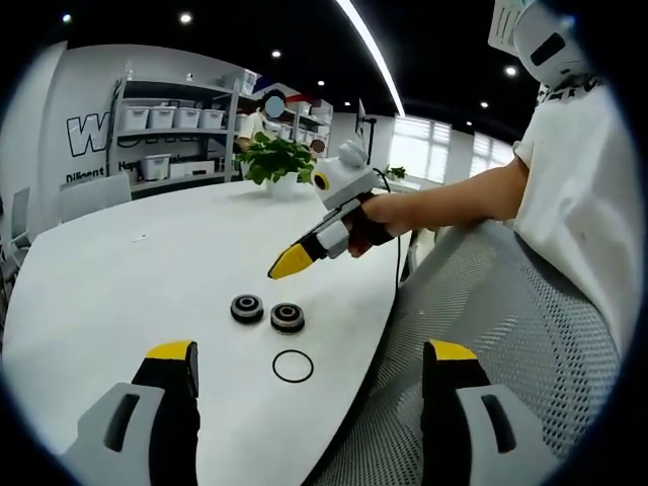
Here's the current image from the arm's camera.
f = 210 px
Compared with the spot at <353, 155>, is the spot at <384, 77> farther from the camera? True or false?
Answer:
true
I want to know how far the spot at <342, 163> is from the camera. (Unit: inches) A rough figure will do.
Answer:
10
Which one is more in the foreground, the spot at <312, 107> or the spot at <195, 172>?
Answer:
spot at <195, 172>
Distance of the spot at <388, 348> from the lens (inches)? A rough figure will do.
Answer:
10
